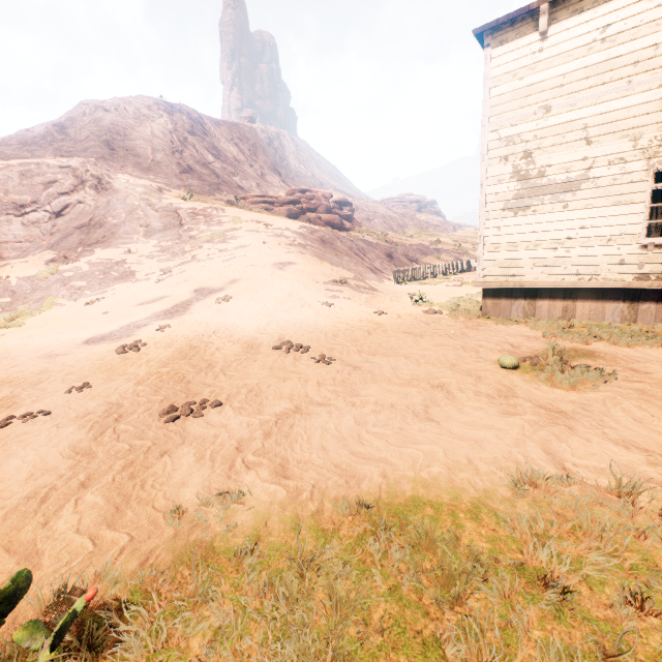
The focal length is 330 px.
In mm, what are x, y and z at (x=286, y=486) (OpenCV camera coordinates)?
(-399, 1381, 2936)

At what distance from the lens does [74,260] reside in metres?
17.7

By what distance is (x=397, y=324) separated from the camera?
9.52 meters

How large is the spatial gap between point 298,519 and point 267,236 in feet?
62.0

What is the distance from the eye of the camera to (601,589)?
194cm

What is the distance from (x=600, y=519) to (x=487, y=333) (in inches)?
233

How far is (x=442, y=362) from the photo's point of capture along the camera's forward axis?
6047 mm

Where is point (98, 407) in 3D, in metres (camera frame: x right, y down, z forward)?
(-3.35, 1.10, 4.77)

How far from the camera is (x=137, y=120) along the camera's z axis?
124 ft

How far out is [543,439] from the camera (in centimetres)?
349

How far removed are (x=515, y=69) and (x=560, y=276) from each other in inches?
199

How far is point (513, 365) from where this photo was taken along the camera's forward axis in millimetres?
5426

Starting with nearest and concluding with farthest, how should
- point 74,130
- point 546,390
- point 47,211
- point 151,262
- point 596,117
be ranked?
point 546,390 < point 596,117 < point 151,262 < point 47,211 < point 74,130

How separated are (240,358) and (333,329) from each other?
2943 mm

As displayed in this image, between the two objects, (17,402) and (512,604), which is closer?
(512,604)

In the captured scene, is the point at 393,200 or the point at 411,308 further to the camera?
the point at 393,200

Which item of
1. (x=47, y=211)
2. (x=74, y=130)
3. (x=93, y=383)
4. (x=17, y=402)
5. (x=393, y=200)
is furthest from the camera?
(x=393, y=200)

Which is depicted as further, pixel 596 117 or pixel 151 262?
pixel 151 262

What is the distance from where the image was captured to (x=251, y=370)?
19.7 feet

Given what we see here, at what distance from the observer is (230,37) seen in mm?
75812

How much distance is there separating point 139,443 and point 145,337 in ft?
18.9

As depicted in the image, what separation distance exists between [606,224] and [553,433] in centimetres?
648

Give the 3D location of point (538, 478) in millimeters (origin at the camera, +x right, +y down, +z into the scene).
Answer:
(1757, 1249, 2805)
